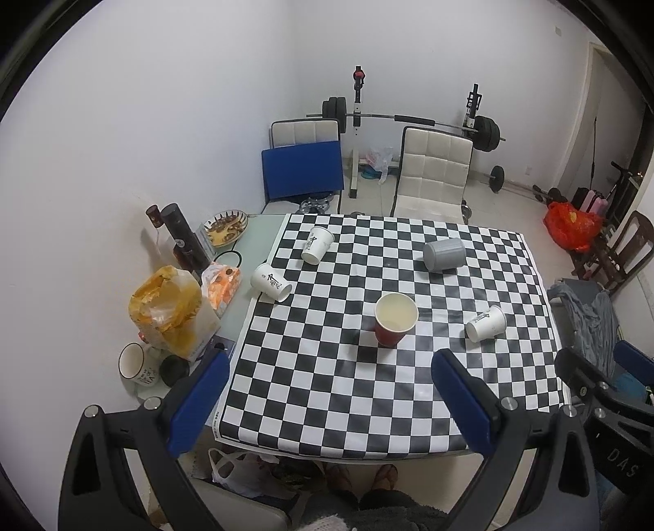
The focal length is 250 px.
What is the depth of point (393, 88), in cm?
170.6
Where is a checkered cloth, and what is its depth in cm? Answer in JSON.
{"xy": [314, 386], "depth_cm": 50.4}
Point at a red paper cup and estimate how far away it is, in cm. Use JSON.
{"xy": [396, 310], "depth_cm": 49.0}
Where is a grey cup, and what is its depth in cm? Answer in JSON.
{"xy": [441, 255], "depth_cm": 61.6}
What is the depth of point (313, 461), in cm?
81.1
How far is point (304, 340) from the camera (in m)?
0.571
